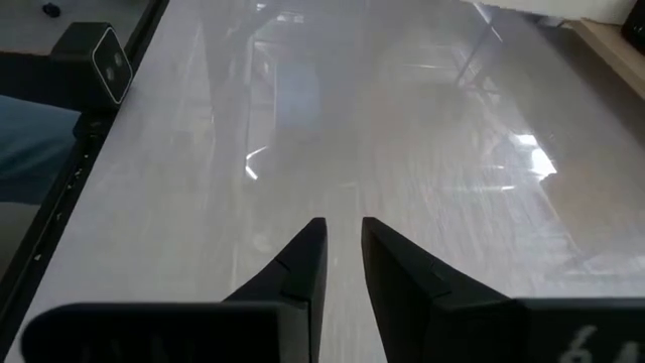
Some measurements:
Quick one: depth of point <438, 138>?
297 mm

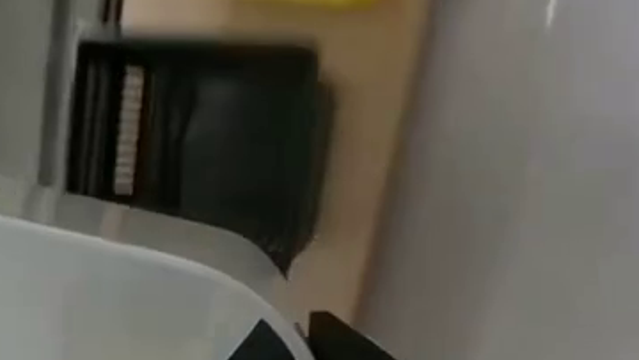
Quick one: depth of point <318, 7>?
348 mm

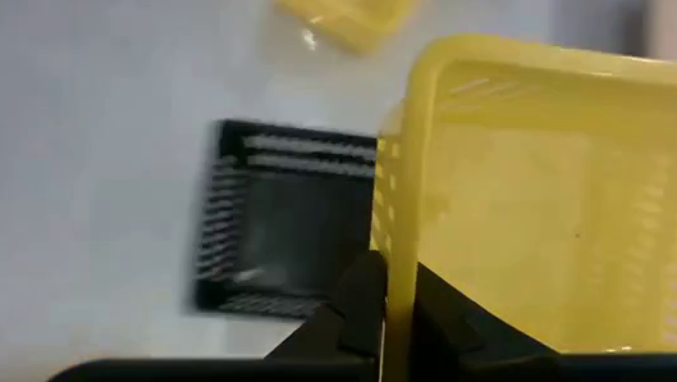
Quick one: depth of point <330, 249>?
290 mm

